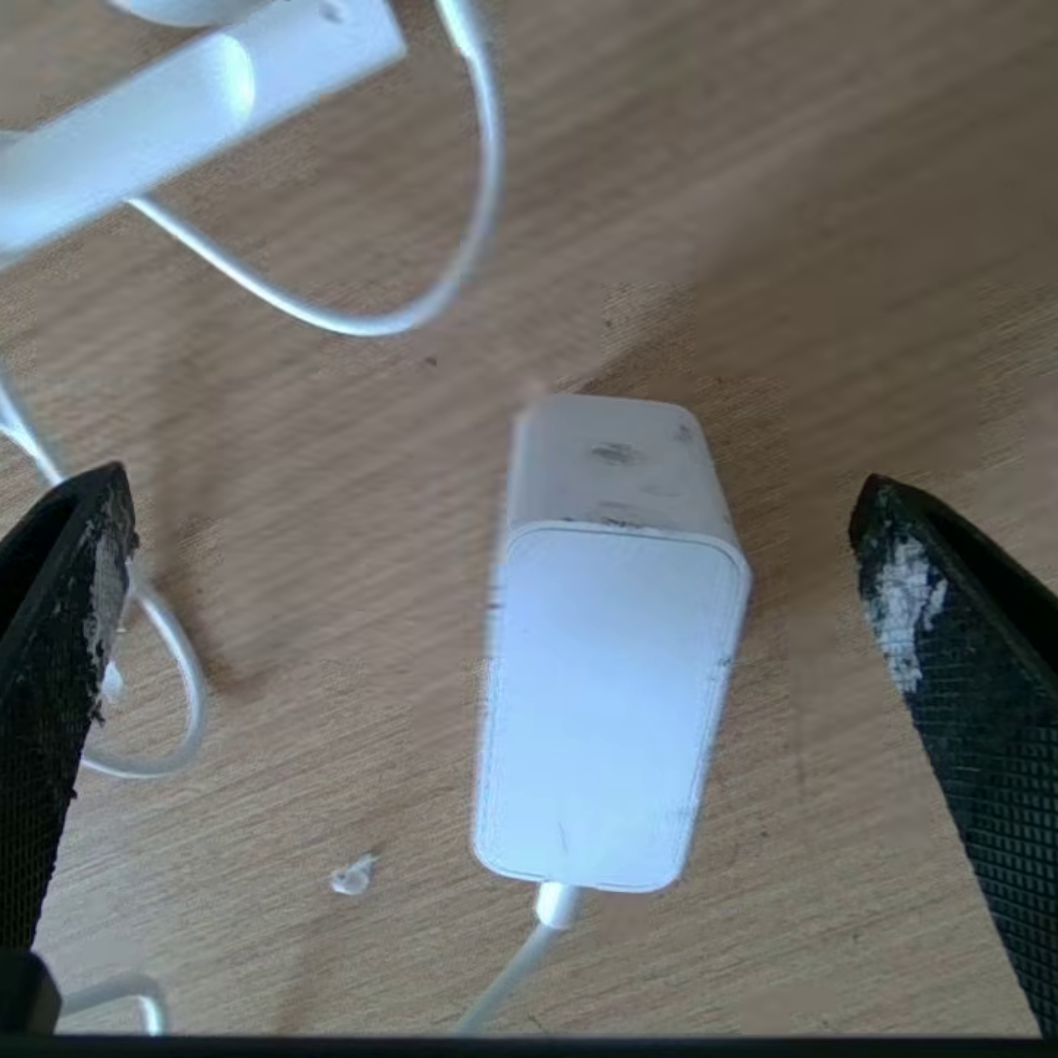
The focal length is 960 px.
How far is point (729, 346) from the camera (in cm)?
14.9
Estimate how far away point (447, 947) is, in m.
0.172
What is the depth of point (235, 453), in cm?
16.2
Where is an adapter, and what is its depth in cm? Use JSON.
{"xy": [610, 645], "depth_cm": 10.6}
